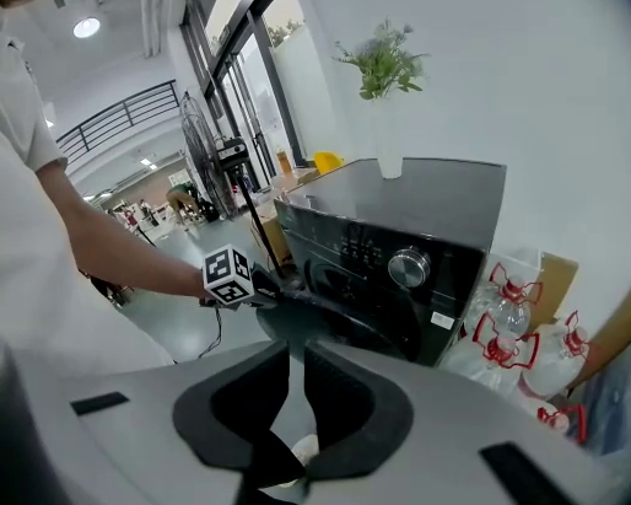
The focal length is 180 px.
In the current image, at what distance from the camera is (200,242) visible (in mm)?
2724

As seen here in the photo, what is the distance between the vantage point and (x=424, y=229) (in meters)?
0.256

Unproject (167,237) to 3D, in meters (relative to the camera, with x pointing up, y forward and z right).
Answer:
(0.355, 3.585, -3.472)

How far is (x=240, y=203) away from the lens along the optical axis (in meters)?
3.227

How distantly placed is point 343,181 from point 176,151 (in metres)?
5.218

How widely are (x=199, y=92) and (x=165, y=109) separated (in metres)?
1.169

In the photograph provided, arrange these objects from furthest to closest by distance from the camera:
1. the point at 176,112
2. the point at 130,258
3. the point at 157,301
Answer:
the point at 176,112, the point at 157,301, the point at 130,258

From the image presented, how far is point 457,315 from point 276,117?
2421 mm

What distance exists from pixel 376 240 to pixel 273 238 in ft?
4.277

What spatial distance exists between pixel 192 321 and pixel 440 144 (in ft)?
6.716

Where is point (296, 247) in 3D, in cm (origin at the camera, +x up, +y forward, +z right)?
(1.7, 62.2, -6.4)

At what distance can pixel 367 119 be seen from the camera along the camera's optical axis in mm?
879

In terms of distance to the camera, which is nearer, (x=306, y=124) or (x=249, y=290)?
(x=249, y=290)

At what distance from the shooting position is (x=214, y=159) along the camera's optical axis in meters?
0.876

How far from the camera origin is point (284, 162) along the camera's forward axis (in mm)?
1790

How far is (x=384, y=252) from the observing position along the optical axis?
1.034 ft

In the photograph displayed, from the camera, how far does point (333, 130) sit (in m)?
1.439

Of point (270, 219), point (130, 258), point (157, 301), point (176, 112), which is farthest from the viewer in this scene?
point (176, 112)

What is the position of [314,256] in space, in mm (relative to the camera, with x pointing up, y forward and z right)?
(-11, 535, -1)

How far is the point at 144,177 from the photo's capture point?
3.423 m

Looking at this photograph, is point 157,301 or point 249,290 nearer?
point 249,290

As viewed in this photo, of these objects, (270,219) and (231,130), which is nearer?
(270,219)

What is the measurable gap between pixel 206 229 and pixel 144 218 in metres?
2.659
